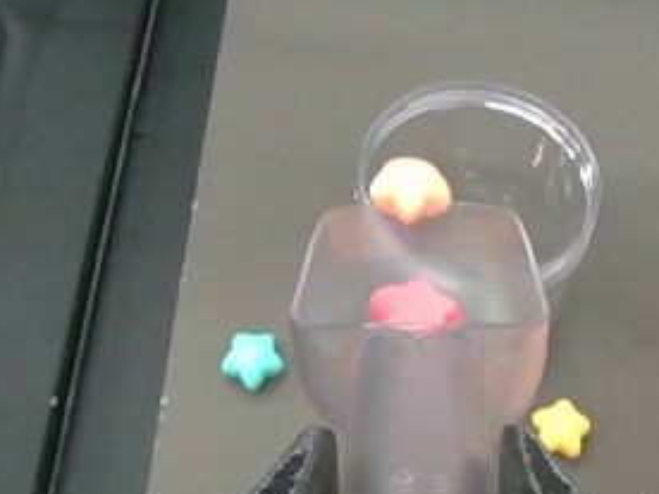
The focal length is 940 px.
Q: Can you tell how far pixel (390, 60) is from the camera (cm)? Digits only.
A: 47.3
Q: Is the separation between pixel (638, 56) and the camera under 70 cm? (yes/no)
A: Yes.
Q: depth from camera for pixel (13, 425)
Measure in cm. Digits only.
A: 36.8
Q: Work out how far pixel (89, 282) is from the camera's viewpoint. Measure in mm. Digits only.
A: 409
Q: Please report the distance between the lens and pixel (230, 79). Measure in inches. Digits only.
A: 18.3
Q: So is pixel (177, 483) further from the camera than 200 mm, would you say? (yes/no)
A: Yes.
